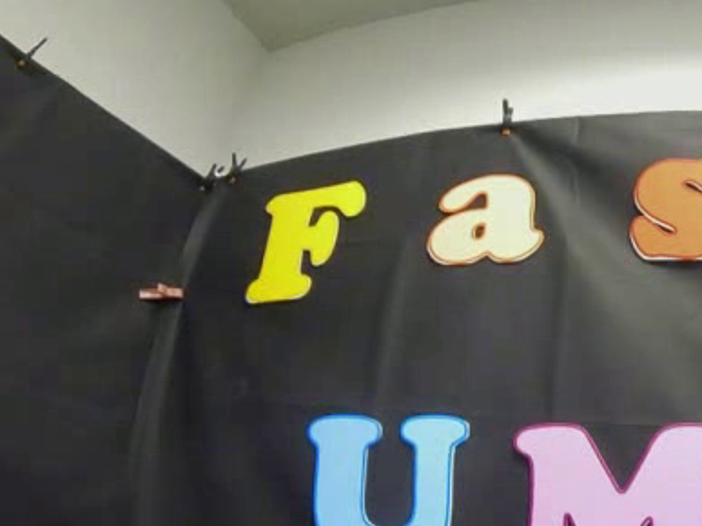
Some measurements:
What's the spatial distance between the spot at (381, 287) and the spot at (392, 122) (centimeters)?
102.0 cm
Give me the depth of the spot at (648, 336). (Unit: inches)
35.7 in
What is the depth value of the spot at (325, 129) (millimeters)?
2199 mm
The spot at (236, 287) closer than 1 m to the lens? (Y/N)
N
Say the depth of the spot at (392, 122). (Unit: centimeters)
204.4 cm
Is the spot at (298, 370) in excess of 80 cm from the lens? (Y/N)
Y
